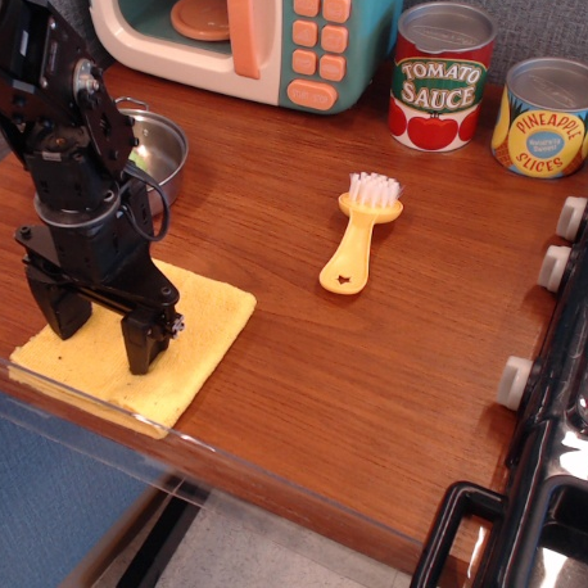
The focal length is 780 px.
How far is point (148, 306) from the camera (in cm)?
39.6
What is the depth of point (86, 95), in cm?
32.0
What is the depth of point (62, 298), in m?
0.43
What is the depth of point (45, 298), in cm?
42.9
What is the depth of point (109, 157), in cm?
35.2
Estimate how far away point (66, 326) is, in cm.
44.8
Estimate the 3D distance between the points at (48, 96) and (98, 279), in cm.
11.3
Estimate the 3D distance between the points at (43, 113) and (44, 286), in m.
0.13
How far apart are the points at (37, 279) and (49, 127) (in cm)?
9.9
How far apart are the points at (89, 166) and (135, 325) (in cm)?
8.8
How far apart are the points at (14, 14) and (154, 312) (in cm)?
16.4
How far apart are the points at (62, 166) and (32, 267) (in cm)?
9.5
